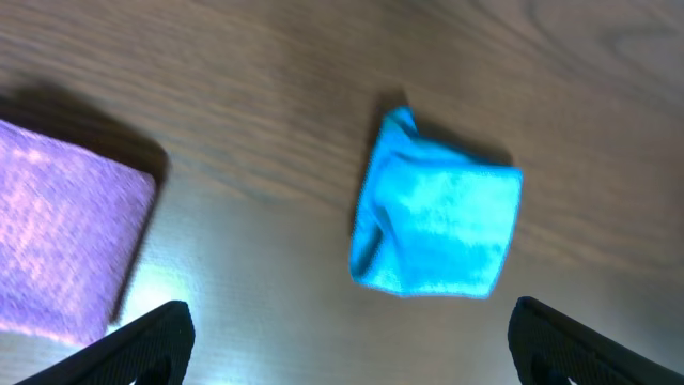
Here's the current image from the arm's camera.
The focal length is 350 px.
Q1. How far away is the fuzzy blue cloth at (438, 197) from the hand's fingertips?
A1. 212 mm

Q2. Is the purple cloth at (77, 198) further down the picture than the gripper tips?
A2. no

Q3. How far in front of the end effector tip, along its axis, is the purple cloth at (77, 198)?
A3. 133 mm

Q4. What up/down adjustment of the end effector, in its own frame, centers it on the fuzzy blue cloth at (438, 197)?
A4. down 58 mm

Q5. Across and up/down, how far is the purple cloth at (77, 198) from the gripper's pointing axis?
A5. left 178 mm, down 31 mm

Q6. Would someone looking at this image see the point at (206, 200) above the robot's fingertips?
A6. yes

